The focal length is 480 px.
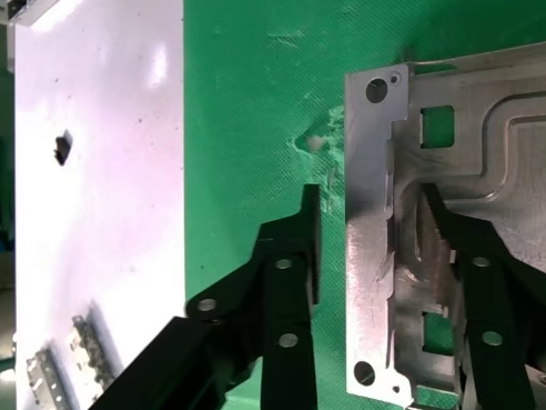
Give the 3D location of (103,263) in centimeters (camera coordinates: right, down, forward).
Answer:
(-16.6, 5.8, 50.9)

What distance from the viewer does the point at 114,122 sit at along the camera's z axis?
0.48 m

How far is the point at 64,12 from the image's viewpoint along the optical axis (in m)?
0.55

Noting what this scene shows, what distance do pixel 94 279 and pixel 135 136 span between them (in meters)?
0.17

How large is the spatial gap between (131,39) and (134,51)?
0.01 m

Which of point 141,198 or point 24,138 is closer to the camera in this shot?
point 141,198

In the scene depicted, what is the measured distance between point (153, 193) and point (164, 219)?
0.03 meters

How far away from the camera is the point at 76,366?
1.825 feet

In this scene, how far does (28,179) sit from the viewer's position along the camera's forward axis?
63.5cm

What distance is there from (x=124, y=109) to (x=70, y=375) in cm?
31.5

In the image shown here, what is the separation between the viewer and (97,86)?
50.4cm

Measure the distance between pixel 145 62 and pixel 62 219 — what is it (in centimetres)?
22.5

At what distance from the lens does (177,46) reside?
41.2 cm

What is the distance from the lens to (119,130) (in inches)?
18.81

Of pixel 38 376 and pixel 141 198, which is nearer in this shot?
pixel 141 198

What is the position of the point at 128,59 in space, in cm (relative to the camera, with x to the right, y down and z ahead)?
(-13.3, -13.5, 46.4)

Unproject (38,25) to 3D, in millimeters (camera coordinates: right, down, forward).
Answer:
(-274, -213, 599)

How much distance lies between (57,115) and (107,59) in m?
0.12

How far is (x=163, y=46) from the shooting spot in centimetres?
42.5

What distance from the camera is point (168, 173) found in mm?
425

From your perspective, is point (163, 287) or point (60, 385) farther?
point (60, 385)
